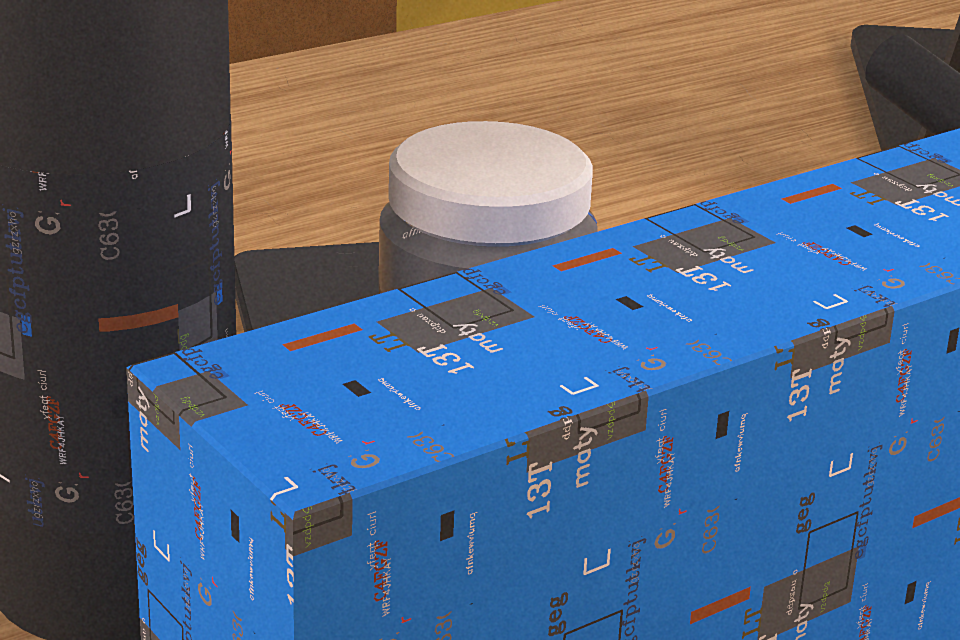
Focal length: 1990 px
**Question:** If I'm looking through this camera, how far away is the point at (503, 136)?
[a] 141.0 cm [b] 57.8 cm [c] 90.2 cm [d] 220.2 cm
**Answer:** [b] 57.8 cm

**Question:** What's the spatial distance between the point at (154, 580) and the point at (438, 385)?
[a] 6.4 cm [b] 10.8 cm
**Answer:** [a] 6.4 cm

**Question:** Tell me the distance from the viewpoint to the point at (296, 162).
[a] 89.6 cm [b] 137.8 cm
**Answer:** [a] 89.6 cm

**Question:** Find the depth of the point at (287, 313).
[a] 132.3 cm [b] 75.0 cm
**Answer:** [b] 75.0 cm

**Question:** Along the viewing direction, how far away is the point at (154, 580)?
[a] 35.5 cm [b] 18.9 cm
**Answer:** [a] 35.5 cm

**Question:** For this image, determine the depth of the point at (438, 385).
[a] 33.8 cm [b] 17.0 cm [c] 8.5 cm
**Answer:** [a] 33.8 cm

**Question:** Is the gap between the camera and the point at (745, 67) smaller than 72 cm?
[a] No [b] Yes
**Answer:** [a] No

